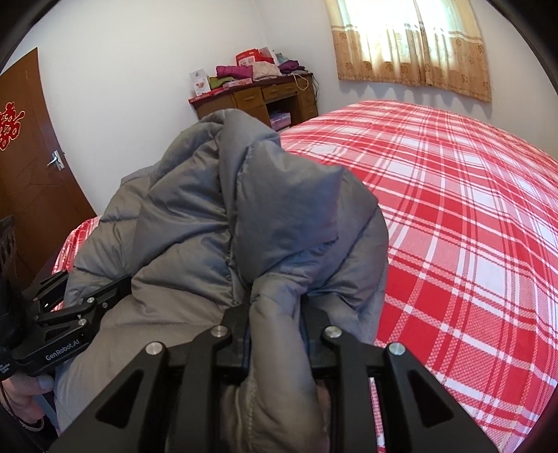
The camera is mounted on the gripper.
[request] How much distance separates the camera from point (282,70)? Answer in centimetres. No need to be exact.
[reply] about 163 centimetres
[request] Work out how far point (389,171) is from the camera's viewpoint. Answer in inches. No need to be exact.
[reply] about 12 inches
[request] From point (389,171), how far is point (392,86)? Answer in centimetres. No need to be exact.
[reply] about 193 centimetres
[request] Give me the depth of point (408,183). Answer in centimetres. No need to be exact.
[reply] about 28 centimetres
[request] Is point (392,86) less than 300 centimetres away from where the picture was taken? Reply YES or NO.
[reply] YES
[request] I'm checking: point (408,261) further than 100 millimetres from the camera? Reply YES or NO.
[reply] YES
